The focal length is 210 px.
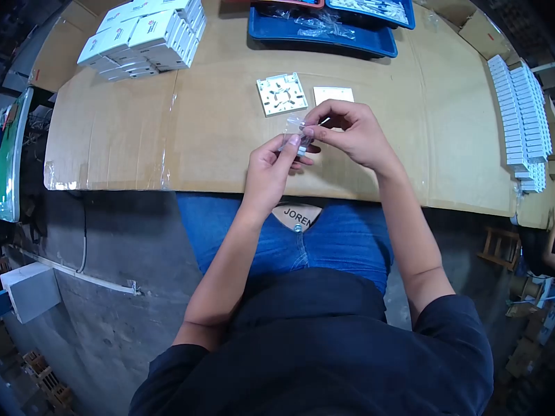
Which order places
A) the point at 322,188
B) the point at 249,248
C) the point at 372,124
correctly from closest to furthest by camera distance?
the point at 372,124, the point at 249,248, the point at 322,188

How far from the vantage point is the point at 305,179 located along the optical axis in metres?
0.42

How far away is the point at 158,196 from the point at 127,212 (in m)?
0.29

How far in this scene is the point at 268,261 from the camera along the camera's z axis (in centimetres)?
42.4

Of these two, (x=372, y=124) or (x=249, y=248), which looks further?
(x=249, y=248)

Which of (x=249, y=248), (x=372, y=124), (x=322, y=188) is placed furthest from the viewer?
(x=322, y=188)

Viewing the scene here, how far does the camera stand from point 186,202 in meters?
0.48

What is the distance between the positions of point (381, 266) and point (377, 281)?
3.4cm

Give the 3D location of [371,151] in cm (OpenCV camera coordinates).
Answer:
(12.9, -7.8, 26.6)

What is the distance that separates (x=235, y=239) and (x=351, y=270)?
0.812 ft

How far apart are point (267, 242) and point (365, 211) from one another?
0.781 ft

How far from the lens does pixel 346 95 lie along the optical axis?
1.315ft

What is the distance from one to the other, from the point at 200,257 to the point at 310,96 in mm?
432

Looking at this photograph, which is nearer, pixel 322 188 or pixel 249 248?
pixel 249 248

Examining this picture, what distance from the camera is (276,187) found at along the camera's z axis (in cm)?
30.6

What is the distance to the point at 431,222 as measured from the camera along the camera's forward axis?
947mm

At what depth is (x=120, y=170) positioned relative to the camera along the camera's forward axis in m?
0.41

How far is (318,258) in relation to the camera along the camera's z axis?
1.392 ft

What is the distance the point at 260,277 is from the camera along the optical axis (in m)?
0.40

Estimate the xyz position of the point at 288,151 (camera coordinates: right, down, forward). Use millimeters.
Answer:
(17, -81, 298)

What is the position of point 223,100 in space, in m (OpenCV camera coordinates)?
(-0.113, -0.229, 0.403)

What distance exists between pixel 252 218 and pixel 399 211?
24.6 cm
